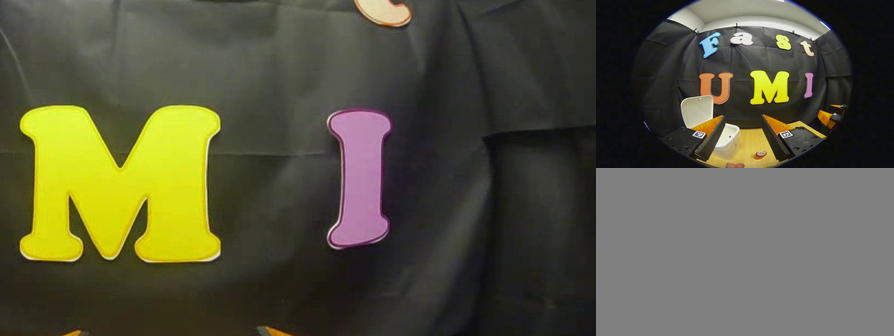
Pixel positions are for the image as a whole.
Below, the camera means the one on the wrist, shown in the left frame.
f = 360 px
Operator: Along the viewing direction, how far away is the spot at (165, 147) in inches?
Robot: 23 inches.
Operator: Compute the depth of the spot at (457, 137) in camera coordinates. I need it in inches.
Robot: 34 inches.
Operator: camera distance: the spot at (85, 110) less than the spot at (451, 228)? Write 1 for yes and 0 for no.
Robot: 1
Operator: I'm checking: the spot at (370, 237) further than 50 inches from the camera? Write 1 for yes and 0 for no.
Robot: 0
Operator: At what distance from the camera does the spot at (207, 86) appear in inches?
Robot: 25 inches.
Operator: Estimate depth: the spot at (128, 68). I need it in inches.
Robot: 22 inches.
